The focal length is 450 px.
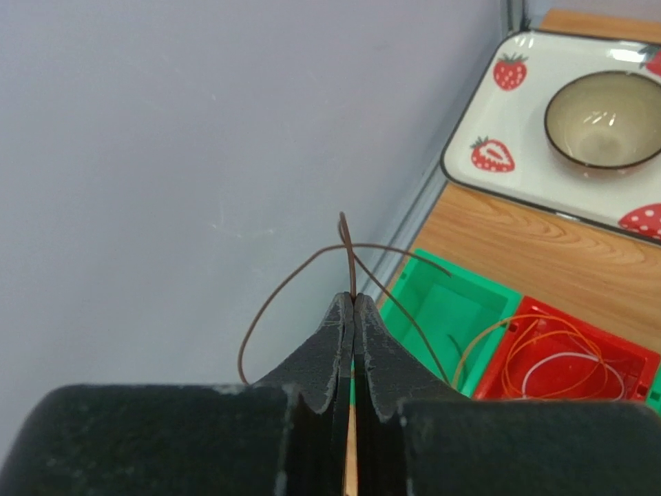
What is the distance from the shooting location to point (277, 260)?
0.469 meters

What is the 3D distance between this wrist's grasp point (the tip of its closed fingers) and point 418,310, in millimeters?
392

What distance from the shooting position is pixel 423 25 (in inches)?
19.99

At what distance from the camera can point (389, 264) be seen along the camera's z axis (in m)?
0.610

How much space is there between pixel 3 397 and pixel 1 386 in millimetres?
10

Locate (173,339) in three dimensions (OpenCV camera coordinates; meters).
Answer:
(-0.136, 0.080, 0.396)

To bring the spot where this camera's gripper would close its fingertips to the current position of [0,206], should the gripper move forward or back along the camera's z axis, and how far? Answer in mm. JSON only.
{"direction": "forward", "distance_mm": 105}

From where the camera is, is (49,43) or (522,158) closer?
(49,43)

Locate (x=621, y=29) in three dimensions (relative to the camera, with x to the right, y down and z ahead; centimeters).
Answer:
(39.1, -29.4, 57.5)

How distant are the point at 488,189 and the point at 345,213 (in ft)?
0.601

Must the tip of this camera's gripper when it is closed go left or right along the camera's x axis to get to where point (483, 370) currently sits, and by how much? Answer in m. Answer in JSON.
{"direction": "right", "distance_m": 0.133}

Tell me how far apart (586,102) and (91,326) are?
1.789ft

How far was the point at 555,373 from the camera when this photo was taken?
17.44 inches

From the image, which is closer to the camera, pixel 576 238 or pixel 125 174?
pixel 125 174

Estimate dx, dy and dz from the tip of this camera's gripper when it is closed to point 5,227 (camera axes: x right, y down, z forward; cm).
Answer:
(-19.1, -3.2, 11.2)

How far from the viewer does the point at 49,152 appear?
26.3cm

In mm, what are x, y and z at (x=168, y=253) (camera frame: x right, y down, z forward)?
(-126, 5, 355)

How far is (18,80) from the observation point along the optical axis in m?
0.239

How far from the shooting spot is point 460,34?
0.585 meters

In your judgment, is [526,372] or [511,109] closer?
[526,372]

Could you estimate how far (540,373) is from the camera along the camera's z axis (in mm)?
448

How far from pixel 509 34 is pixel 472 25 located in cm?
10.7

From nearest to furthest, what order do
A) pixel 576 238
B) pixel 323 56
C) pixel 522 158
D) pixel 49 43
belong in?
pixel 49 43, pixel 323 56, pixel 576 238, pixel 522 158

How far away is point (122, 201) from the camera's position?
309 mm

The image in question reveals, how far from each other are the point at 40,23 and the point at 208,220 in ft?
0.571

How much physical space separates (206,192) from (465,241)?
12.68 inches

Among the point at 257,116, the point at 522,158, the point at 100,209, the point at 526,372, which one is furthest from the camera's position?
the point at 522,158
